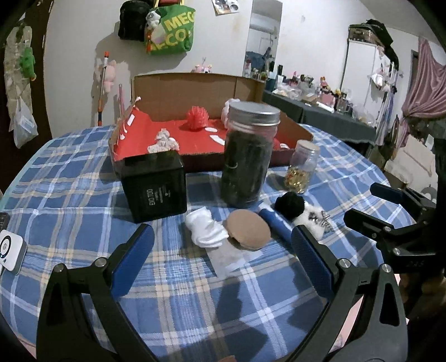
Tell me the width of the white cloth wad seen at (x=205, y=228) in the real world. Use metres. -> About 0.030 m across.
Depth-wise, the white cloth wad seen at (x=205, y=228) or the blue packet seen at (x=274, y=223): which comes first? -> The white cloth wad is nearer.
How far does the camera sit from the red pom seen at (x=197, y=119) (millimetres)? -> Roughly 379 mm from the viewpoint.
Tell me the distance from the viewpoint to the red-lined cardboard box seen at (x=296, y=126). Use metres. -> The camera is 0.341 m from the red-lined cardboard box seen at (x=296, y=126).
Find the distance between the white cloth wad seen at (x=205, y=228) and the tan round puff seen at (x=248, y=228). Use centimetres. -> That's roughly 5.1 cm.
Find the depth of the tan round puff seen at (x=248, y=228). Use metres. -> The depth is 0.179 m.
